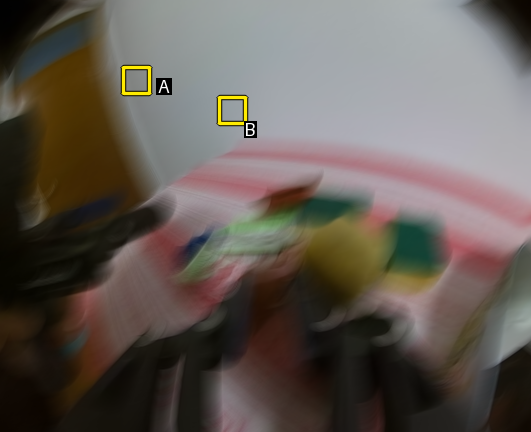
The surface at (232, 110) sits 536 mm from the camera.
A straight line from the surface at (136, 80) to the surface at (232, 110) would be 745 mm long.
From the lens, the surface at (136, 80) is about 691 mm away.
